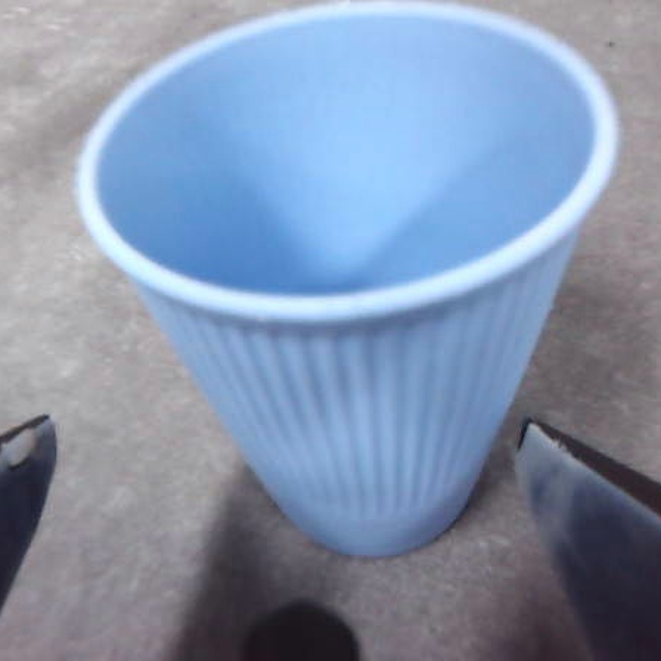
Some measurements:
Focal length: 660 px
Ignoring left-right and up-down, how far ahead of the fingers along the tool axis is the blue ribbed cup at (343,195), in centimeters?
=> 3.8 cm from the fingertips.
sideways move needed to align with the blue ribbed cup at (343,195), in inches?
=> 0.5 in right.
